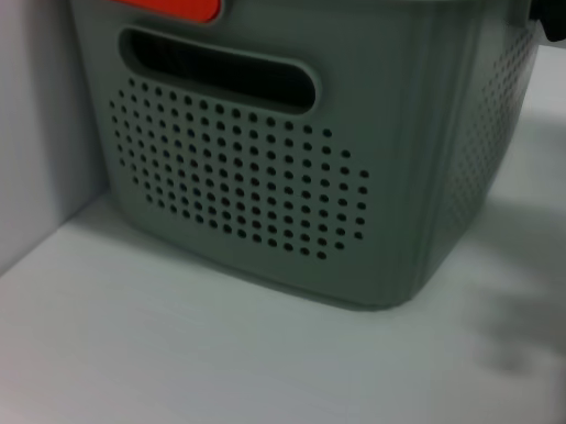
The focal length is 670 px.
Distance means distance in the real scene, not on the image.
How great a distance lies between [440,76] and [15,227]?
267mm

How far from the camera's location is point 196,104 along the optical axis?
0.352m

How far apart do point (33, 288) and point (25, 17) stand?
15.7 centimetres

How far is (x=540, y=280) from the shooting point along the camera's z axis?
41.8cm

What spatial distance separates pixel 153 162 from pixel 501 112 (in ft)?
0.688

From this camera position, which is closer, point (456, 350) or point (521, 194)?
point (456, 350)

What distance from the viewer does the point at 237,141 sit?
35.3cm

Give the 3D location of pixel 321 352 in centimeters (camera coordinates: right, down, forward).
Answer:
(2.1, 7.6, 36.3)

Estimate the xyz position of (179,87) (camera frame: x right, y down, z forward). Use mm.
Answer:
(-54, -66, 351)

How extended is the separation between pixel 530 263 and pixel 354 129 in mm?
179

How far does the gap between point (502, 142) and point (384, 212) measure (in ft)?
0.491

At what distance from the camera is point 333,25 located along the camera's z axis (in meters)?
0.292

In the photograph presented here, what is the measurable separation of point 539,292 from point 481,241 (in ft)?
0.178

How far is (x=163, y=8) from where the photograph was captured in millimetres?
315

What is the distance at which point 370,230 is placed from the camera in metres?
0.356

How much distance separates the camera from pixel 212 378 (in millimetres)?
346

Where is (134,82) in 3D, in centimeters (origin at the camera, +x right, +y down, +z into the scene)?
(-8.3, -7.2, 37.4)

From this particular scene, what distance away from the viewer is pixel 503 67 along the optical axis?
0.368m

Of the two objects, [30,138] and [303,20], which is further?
[30,138]

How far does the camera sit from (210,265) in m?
0.420
